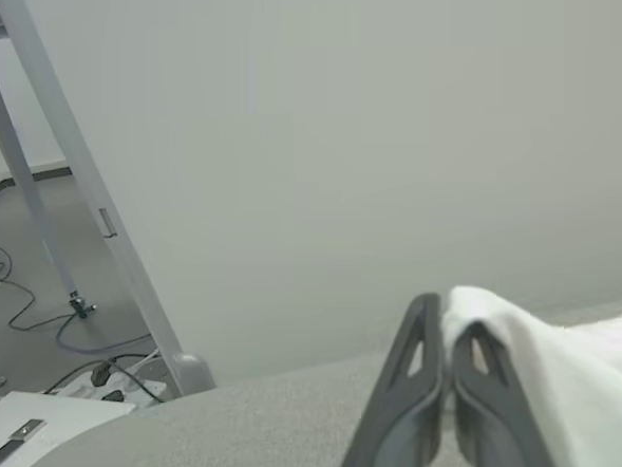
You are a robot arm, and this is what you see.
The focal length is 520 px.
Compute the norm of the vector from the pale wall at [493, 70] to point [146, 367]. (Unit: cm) Around 96.3 cm, point to point.
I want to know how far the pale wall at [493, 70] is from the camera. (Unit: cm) 45.2 cm from the camera.
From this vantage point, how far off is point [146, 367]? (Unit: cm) That's 115.4 cm.
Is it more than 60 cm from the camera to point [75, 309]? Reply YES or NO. YES
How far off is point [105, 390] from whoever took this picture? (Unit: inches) That's 44.6 in.
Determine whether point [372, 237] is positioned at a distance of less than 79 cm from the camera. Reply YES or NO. YES
